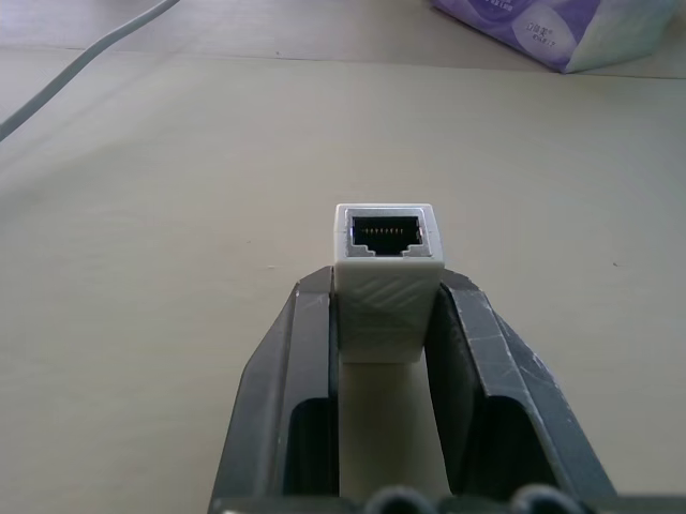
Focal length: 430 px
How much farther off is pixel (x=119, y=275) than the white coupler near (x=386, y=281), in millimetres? 31 millimetres
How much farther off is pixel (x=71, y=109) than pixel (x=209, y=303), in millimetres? 59 millimetres
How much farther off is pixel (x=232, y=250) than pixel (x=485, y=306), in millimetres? 44 millimetres
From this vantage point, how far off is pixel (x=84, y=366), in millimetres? 94 millimetres
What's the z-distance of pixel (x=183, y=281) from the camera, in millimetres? 112 millimetres
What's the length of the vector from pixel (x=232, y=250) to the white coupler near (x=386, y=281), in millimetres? 56 millimetres
